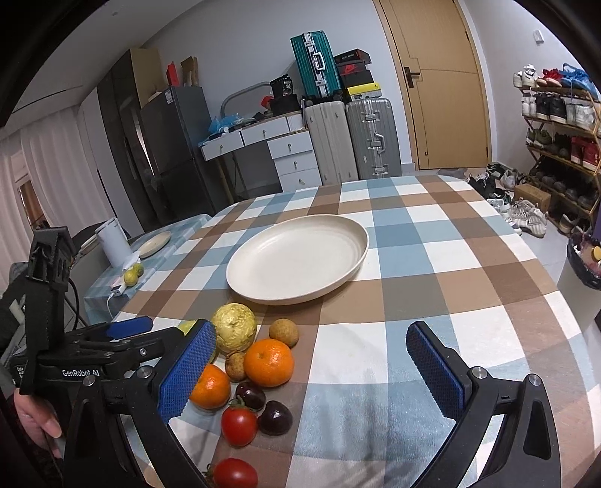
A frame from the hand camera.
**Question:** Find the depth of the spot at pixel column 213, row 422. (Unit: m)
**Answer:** 0.15 m.

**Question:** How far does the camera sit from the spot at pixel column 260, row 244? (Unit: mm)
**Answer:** 378 mm.

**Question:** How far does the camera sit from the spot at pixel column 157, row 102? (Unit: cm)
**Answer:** 151 cm.

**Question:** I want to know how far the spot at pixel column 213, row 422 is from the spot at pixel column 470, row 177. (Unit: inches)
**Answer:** 74 in.

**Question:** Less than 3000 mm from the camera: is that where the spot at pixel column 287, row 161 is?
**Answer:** Yes.

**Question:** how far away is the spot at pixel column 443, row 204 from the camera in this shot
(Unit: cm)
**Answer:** 38 cm.

